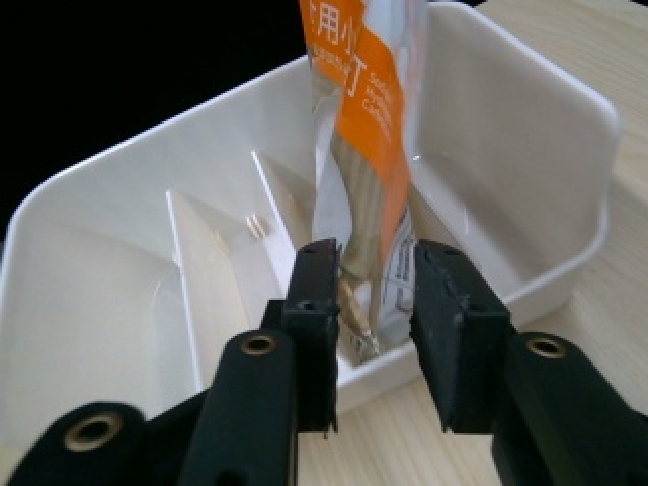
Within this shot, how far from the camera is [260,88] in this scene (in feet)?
0.708

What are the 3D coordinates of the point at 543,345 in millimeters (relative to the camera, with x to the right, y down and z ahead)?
(35, 16, 69)

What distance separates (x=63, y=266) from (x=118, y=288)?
1.39 inches

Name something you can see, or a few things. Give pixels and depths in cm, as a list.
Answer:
- white tray (515, 122): 19.8 cm
- packet (365, 132): 14.3 cm

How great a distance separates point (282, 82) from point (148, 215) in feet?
0.339

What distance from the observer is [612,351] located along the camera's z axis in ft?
0.594

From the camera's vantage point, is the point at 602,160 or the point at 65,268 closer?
the point at 602,160

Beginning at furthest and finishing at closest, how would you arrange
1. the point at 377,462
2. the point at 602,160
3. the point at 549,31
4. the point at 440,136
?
the point at 549,31 → the point at 440,136 → the point at 377,462 → the point at 602,160

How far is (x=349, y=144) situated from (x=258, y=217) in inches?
5.01

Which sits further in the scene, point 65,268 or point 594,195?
point 65,268

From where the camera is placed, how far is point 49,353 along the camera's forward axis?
0.183 meters

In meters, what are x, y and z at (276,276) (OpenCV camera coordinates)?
(-0.027, 0.019, 0.256)

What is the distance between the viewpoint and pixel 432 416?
188mm

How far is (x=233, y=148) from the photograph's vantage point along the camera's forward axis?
0.233 meters

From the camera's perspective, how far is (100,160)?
21.6cm

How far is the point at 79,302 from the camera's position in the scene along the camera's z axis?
21.7 cm

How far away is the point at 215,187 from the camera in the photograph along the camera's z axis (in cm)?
24.6

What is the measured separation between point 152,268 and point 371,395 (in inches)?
6.12
